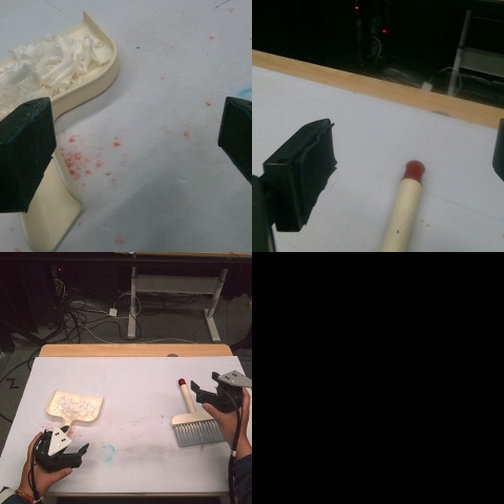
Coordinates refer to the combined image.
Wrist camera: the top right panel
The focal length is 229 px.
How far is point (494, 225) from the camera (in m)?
0.218
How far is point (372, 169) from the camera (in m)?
0.267
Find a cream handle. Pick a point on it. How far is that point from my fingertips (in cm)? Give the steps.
Where the fingertips would meet: at (413, 139), depth: about 11.2 cm
Cream handle: at (404, 209), depth: about 20.3 cm
Ahead = object depth - fingertip depth = 20.3 - 11.2 = 9.1 cm
Right of the fingertips: about -0.1 cm
Down from the fingertips: about 6.8 cm
Straight-line distance = sqrt(ahead^2 + right^2 + down^2) = sqrt(9.1^2 + (-0.1)^2 + 6.8^2) = 11.4 cm
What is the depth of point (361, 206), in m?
0.229
